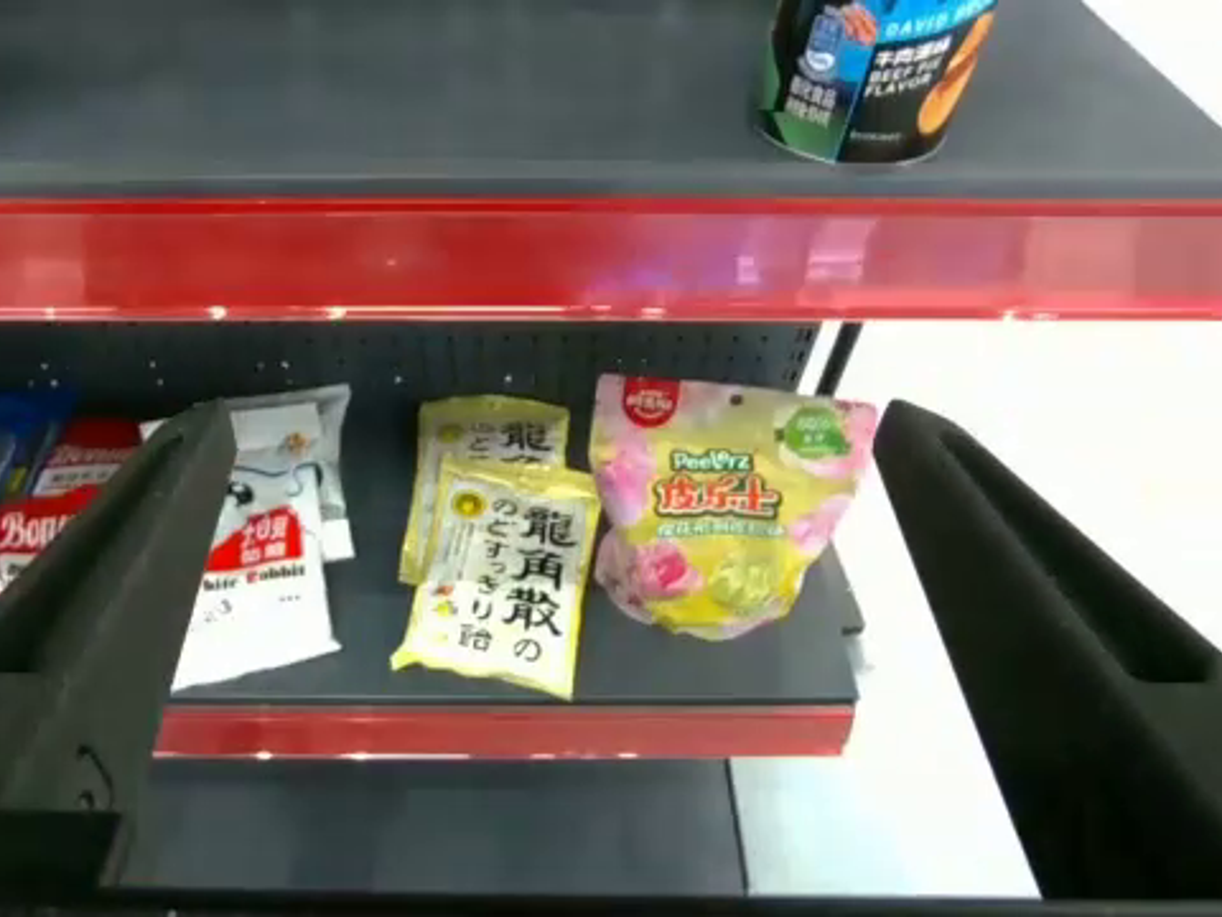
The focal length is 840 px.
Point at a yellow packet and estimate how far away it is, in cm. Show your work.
Position in the image: (502, 551)
Edge pixels: (432, 556), (585, 583)
Size in the image = sqrt((585 - 432)^2 + (583 - 556)^2) = 155 px
Real size: about 11.7 cm
Distance from the camera = focal length * real size / size in the image = 840 * 11.7 / 155 = 63.4 cm
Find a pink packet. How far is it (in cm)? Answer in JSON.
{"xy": [724, 497], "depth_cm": 54.6}
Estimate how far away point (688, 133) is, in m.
0.280
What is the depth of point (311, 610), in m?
0.617
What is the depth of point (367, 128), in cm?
28.5
